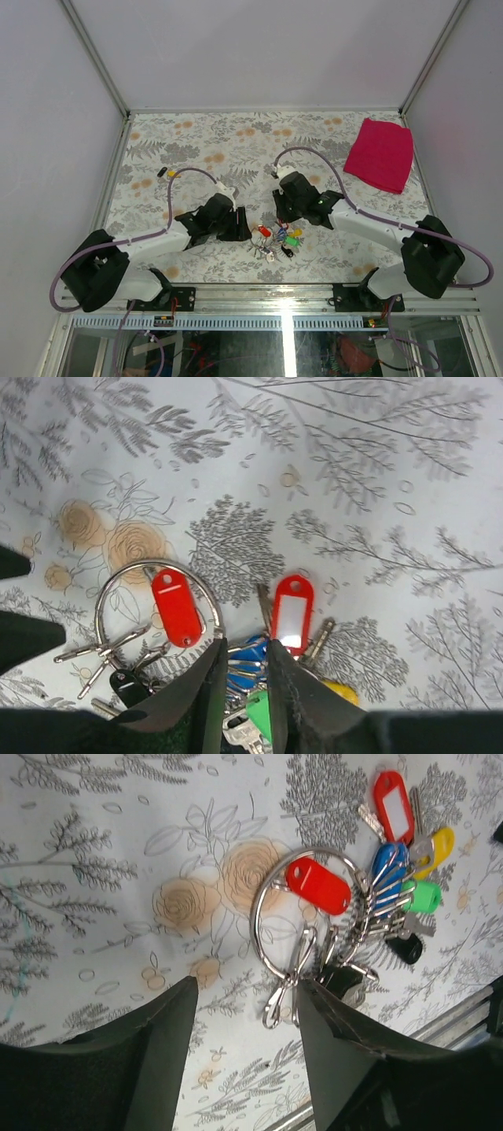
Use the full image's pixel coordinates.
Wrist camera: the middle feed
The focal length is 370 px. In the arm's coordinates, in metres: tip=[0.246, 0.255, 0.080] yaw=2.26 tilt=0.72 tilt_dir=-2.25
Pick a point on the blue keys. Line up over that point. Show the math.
Blue keys: pixel (247, 654)
Spot straight below the gripper: (270, 612)
Error right in the picture ≈ -0.013 m
Error up in the picture ≈ -0.025 m
Picture right, in the arm's axes = (cos(yaw), sin(yaw)) = (cos(2.26), sin(2.26)) = (-0.636, 0.772)
Picture up, in the arm's axes = (-sin(yaw), cos(yaw)) = (-0.772, -0.636)
Move = error right × picture right + error up × picture up = -0.013 × (-0.636, 0.772) + (-0.025) × (-0.772, -0.636) = (0.028, 0.006) m
Target = tip + move = (0.246, 0.255) + (0.028, 0.006) = (0.274, 0.261) m
Distance to move = √(0.028² + 0.006²) = 0.029 m
Lined up before moving (within 0.02 m)? 0.029 ≥ 0.02, so no
